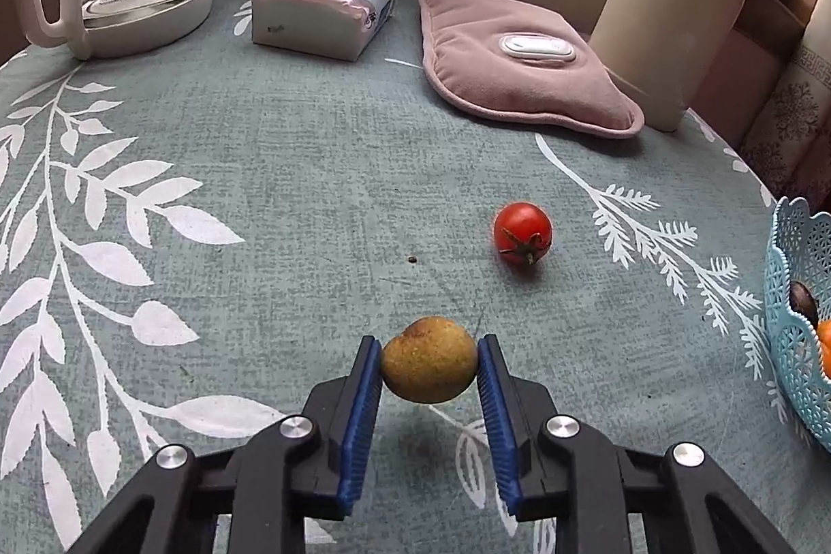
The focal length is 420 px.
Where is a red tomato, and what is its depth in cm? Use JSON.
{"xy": [522, 225], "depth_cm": 18.2}
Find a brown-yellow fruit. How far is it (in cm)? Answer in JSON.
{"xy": [431, 361], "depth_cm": 11.1}
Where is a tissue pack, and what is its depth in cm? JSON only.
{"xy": [329, 4], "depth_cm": 26.3}
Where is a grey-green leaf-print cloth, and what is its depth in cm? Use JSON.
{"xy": [135, 256], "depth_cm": 14.7}
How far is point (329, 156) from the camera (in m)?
0.213
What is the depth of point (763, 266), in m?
0.246
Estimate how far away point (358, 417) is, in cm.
8.3
